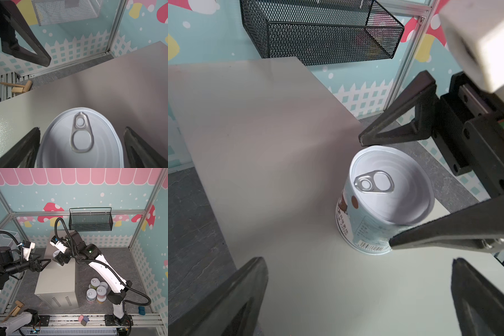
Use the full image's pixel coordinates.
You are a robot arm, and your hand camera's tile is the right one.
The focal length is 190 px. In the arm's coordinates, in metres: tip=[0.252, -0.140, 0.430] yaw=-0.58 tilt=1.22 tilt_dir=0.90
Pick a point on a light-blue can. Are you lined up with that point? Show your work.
Light-blue can: pixel (388, 186)
Where the gripper would land, going straight down: (333, 299)
Offset right in the picture ~ 0.031 m
Offset up in the picture ~ 0.064 m
Picture right, in the arm's axes = (cos(yaw), sin(yaw)) = (cos(-0.58), sin(-0.58)) = (0.836, -0.548)
Picture up, in the arm's axes = (-sin(yaw), cos(yaw)) = (0.548, 0.836)
Move = offset right * picture right + offset up * picture up = 0.031 * (0.836, -0.548) + 0.064 * (0.548, 0.836) = (0.061, 0.037) m
Goal = tip + move = (0.252, -0.140) + (0.061, 0.037) = (0.313, -0.103) m
Distance to move = sqrt(0.061**2 + 0.037**2) = 0.071 m
Lined up (within 0.02 m)? 0.071 >= 0.02, so no
